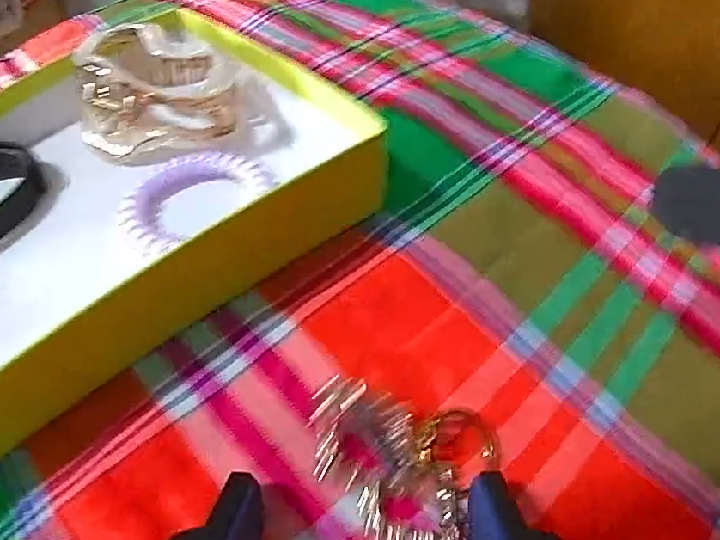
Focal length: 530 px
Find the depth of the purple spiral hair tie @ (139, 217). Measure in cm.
16.2

